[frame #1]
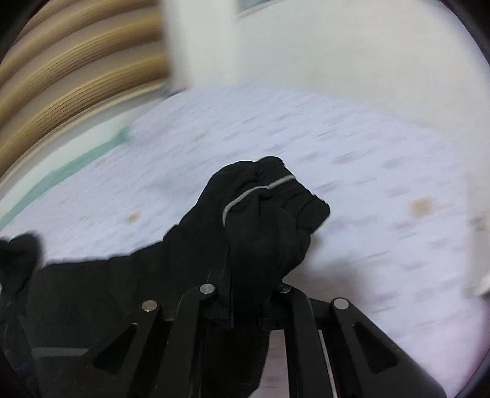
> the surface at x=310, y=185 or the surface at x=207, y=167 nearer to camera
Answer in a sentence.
I'd say the surface at x=310, y=185.
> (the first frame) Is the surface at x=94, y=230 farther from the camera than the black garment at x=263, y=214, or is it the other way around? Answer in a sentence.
The surface at x=94, y=230 is more distant.
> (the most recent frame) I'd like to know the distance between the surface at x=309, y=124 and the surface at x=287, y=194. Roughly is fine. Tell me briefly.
approx 38 cm
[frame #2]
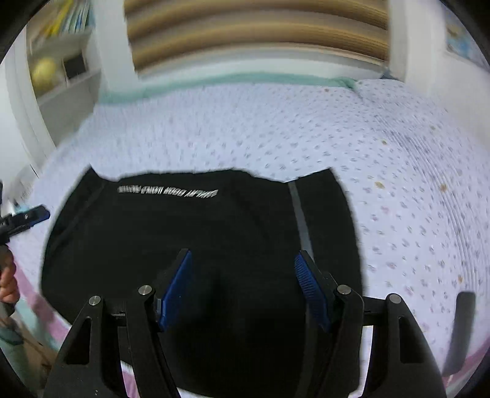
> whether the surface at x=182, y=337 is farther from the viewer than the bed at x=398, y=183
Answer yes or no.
no
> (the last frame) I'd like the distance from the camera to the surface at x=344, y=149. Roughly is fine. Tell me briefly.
Around 35 cm.
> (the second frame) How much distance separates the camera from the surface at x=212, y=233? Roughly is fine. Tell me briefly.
19 cm.
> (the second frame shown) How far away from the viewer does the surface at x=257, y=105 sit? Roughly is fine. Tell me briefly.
Looks like 53 cm.
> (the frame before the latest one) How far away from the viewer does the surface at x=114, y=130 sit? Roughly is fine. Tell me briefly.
Somewhere near 69 cm.
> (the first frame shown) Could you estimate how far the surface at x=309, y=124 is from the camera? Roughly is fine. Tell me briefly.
Approximately 42 cm.
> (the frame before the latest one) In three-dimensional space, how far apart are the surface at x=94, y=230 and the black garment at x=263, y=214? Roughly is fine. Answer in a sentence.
The distance is about 44 cm.
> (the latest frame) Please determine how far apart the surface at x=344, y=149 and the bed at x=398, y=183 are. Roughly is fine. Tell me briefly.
13 cm or so.
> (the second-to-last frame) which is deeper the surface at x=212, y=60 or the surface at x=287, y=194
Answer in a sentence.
I'd go with the surface at x=212, y=60.
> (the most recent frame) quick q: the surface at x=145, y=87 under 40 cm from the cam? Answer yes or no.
no
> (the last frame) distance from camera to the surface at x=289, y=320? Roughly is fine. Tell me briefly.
Approximately 13 cm.
